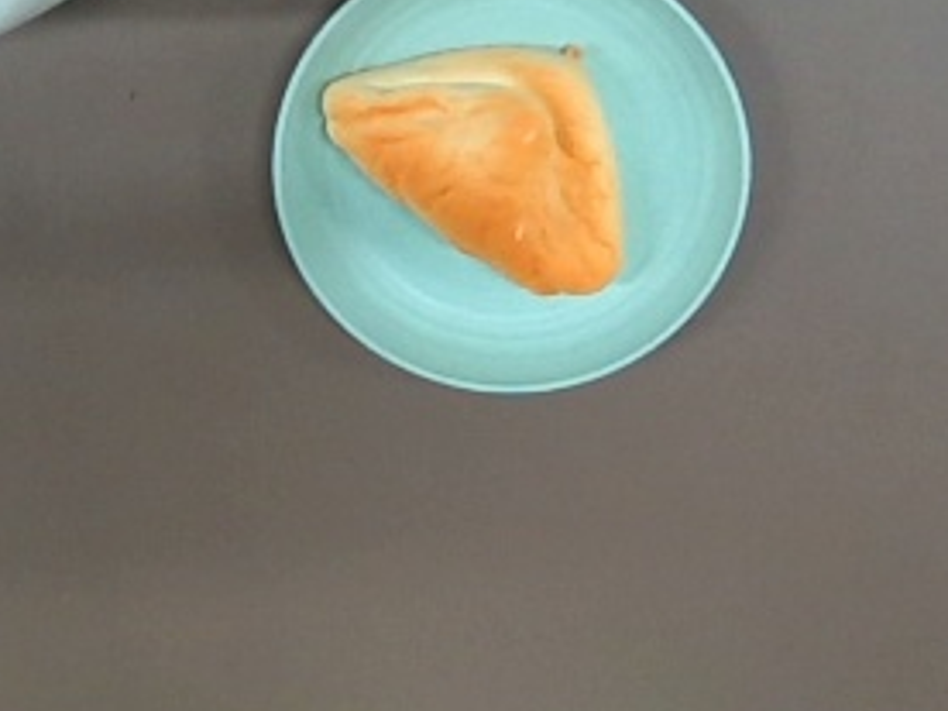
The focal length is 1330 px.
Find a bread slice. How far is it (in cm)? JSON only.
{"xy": [486, 135], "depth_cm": 52.3}
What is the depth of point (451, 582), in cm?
65.6
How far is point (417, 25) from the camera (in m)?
0.546
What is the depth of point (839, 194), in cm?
57.9
